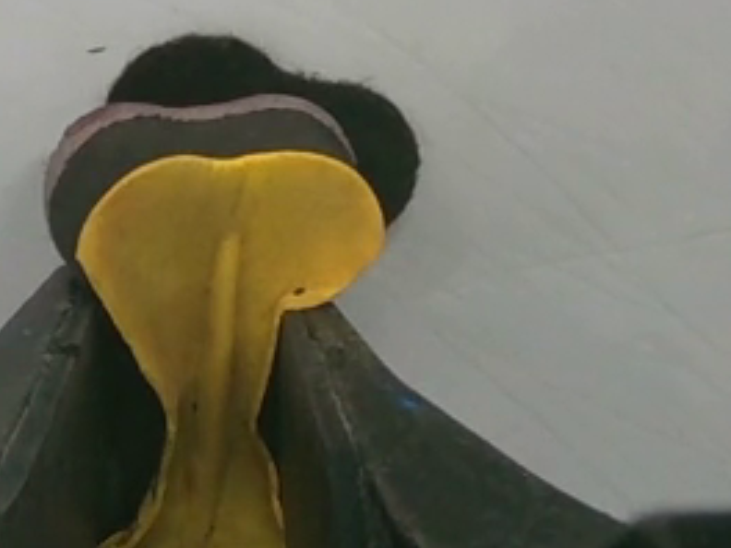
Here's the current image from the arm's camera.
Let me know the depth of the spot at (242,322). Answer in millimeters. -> 128 mm
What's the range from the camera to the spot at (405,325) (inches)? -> 6.0 in
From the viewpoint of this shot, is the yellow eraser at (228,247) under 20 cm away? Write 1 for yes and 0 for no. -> 1
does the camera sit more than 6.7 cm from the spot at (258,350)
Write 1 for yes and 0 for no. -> 1
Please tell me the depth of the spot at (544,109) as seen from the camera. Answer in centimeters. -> 14.2 cm
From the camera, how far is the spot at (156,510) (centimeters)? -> 13.5 cm
